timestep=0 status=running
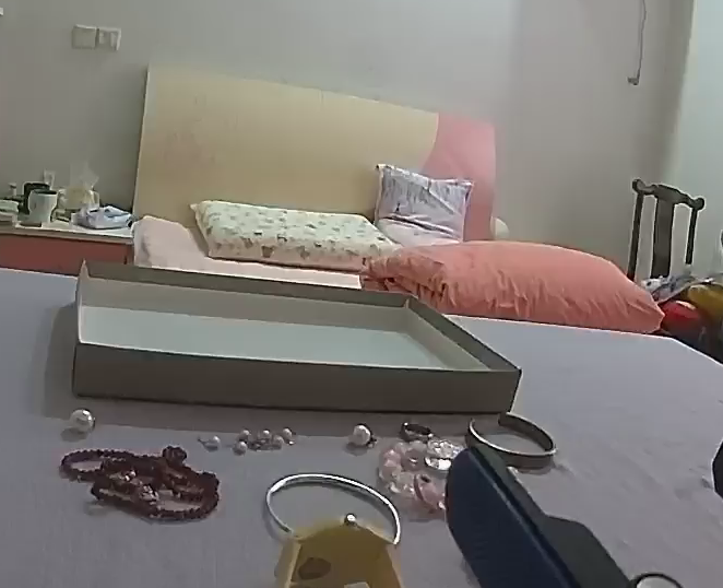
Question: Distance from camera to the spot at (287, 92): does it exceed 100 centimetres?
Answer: yes

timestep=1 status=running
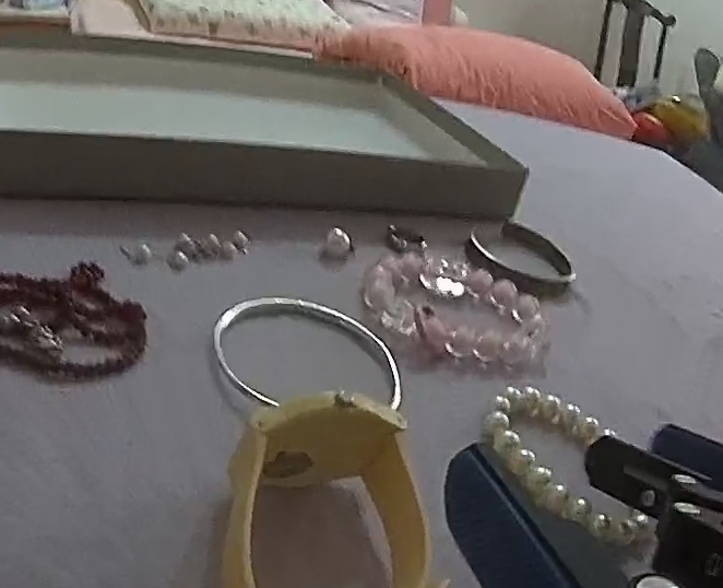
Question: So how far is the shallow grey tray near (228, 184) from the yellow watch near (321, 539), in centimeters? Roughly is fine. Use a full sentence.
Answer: distance from the shallow grey tray near (228, 184) to the yellow watch near (321, 539) is roughly 20 centimetres

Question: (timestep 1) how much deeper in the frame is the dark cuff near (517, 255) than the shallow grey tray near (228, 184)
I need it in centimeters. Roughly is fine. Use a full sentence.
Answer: From the camera, the dark cuff near (517, 255) is more distant than the shallow grey tray near (228, 184) by 6 centimetres.

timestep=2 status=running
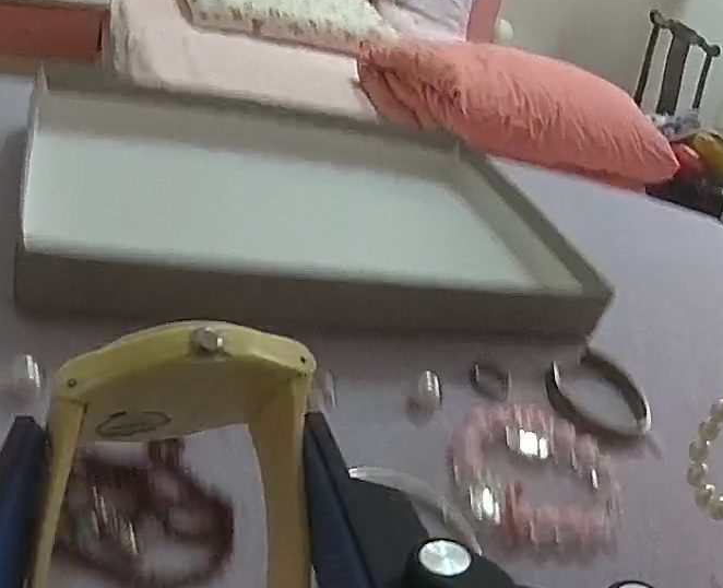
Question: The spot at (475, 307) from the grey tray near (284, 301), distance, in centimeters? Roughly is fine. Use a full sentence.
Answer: The distance from the spot at (475, 307) to the grey tray near (284, 301) is 10 centimetres.

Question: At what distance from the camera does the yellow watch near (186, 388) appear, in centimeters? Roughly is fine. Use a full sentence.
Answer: Looking through the camera, the yellow watch near (186, 388) is about 11 centimetres away.

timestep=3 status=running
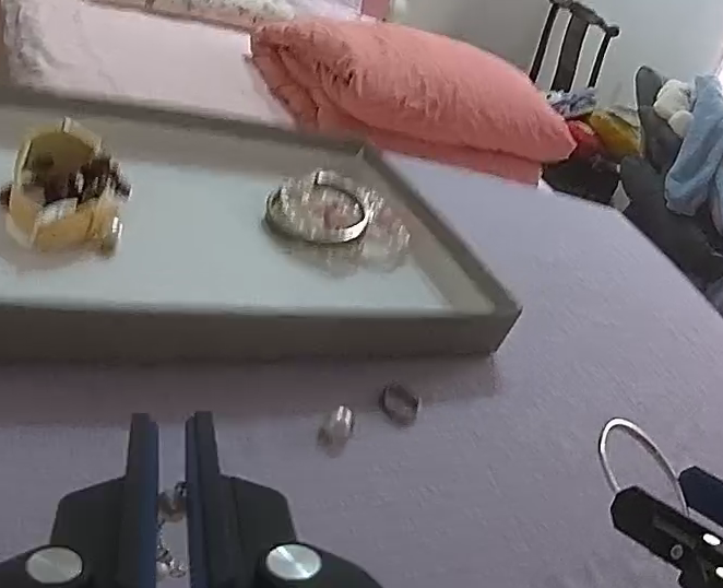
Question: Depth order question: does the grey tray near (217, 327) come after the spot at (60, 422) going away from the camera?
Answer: yes

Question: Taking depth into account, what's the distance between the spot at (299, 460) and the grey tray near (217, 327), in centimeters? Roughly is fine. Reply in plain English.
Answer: Straight-line distance, the spot at (299, 460) to the grey tray near (217, 327): 7 centimetres.

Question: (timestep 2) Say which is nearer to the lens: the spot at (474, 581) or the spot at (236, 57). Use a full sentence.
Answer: Depth-wise, of the spot at (474, 581) and the spot at (236, 57), the nearer is the spot at (474, 581).

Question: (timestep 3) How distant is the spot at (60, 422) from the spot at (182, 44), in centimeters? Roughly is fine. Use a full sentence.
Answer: The estimated distance from the spot at (60, 422) to the spot at (182, 44) is 155 centimetres.

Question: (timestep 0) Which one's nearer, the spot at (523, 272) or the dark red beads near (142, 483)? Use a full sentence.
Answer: In the depth comparison of the spot at (523, 272) and the dark red beads near (142, 483), the closer one is the dark red beads near (142, 483).

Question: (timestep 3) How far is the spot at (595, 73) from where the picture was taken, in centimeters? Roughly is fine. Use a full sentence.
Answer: The picture puts the spot at (595, 73) at a depth of 281 centimetres.

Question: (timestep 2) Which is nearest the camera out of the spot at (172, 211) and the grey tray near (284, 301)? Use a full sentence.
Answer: Between the spot at (172, 211) and the grey tray near (284, 301), the one closer to the camera is the grey tray near (284, 301).

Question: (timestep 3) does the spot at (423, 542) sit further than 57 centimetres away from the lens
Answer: no

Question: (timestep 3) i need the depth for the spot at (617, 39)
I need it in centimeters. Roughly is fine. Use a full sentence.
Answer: From where the picture was taken, the spot at (617, 39) is about 287 centimetres away.

